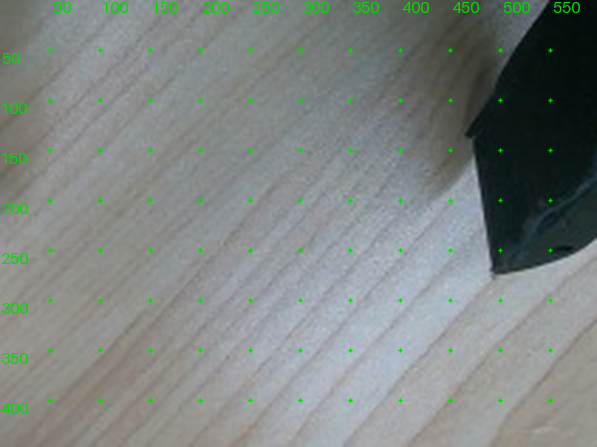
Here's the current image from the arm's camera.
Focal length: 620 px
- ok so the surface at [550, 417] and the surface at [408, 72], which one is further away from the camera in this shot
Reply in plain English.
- The surface at [550, 417], it's more distant.
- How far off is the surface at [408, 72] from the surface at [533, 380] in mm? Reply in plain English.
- Looks like 65 millimeters.
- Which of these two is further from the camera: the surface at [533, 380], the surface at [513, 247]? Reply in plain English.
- the surface at [533, 380]
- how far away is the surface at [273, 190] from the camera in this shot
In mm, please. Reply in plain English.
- Maybe 102 millimeters.
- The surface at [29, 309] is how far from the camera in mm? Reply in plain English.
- Looks like 108 millimeters.
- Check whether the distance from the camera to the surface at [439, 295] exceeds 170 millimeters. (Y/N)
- N.
